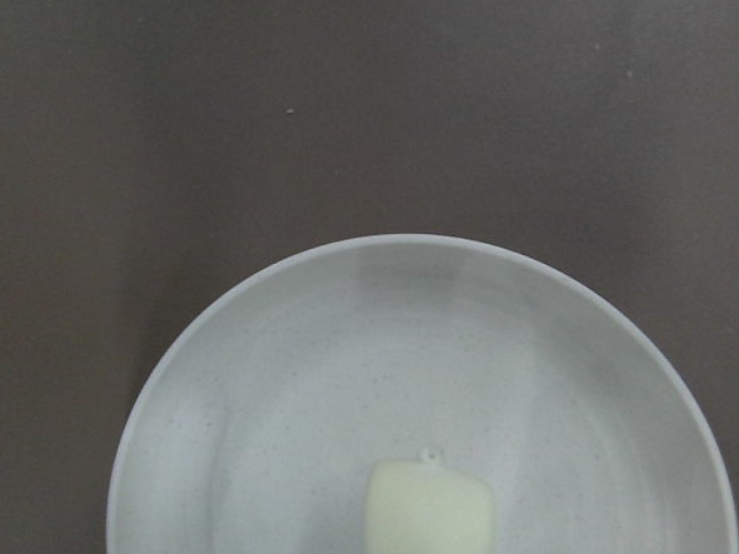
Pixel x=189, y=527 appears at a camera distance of 20 centimeters.
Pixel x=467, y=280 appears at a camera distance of 19 centimeters.
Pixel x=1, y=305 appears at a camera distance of 22 centimeters.
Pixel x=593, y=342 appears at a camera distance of 18 centimeters.
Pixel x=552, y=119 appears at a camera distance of 20 centimeters.
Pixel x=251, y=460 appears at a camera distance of 21 centimeters.
